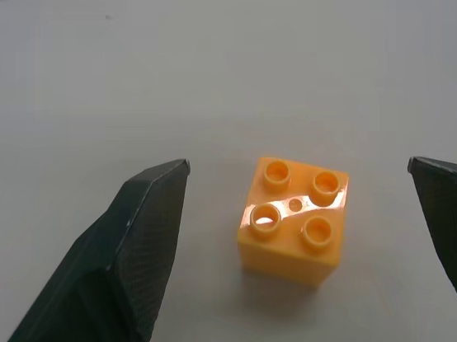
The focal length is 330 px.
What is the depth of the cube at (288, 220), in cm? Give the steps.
Real size ≈ 3.1 cm
Endpoints: (244, 211), (343, 232)
Size in the image = √((343 - 244)² + (232 - 211)²) = 101 px
Depth = focal length × real size / size in the image = 330 × 3.1 / 101 = 10.1 cm
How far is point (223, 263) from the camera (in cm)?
11.2
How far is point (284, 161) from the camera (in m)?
0.110
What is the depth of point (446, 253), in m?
0.079
